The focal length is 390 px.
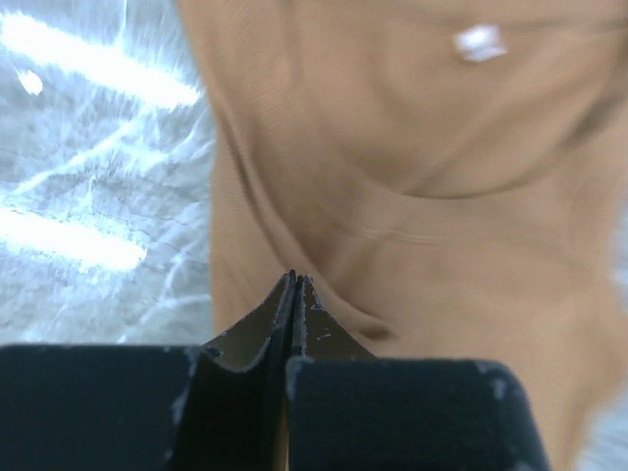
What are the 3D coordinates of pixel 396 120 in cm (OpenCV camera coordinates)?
(3.9, -5.5, 17.9)

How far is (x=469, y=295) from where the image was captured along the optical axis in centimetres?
21.6

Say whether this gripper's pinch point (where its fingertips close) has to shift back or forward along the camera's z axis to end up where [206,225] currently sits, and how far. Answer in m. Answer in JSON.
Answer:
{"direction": "forward", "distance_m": 0.021}

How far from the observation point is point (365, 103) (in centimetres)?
17.3

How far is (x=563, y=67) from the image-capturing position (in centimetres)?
19.2

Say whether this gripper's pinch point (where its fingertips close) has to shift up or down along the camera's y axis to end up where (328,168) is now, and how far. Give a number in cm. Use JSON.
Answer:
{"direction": "up", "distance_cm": 5.0}

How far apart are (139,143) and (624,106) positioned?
248mm

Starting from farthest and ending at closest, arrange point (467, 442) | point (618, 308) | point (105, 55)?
1. point (618, 308)
2. point (105, 55)
3. point (467, 442)

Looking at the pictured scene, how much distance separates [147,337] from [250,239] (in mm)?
66

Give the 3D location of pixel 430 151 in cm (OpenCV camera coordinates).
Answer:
(5.7, -4.2, 18.7)

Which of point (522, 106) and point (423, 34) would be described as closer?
point (423, 34)

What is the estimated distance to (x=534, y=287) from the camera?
0.743 ft

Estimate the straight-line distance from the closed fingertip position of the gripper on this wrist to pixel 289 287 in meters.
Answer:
0.022

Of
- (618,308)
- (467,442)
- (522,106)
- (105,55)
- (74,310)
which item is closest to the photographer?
(467,442)

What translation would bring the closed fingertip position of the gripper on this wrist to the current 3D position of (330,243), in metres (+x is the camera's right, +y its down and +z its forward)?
(0.015, -0.015, 0.039)

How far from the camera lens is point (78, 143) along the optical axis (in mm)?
150

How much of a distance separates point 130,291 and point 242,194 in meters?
0.066

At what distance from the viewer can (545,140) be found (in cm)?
20.1

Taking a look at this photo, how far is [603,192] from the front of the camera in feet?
0.723

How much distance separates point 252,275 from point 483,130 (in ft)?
0.441

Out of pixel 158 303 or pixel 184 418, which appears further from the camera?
pixel 158 303

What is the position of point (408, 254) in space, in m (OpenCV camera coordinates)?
(0.050, 0.009, 0.199)

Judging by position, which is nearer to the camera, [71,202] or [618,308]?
[71,202]

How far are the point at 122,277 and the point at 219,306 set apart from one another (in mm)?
45

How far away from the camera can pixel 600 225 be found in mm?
226

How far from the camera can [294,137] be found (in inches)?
6.68

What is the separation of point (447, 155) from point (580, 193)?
0.297ft
